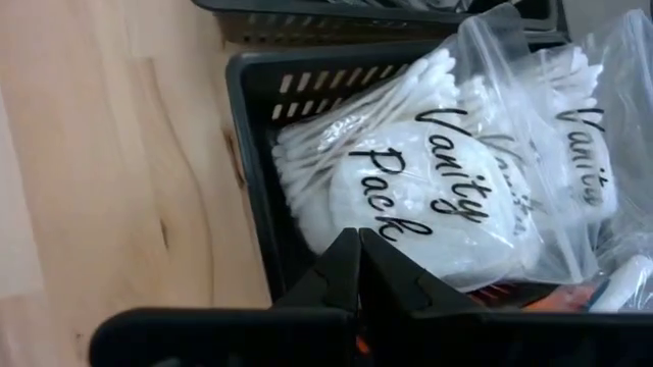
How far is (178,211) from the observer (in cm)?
14.3

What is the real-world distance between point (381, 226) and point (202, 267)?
0.265 ft

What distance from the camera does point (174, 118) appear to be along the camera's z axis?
0.145 m

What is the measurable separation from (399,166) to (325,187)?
1.10 inches

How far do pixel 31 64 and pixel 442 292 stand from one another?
0.551ft

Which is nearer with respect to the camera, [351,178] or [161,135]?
[351,178]

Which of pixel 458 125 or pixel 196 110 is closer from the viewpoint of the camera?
pixel 458 125

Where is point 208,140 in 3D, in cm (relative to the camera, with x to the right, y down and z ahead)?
(-5.3, -2.0, 14.9)

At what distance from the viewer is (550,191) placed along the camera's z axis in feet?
0.437

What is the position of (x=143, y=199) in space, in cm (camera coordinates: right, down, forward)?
(-7.7, 0.6, 13.9)

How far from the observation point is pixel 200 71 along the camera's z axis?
15.0 cm

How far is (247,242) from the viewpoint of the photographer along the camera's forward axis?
151 mm

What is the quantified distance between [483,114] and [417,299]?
0.318 ft

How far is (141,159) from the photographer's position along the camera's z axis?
14.0 cm

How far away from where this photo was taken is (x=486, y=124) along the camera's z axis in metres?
0.132

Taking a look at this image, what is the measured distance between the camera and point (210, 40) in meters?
0.152
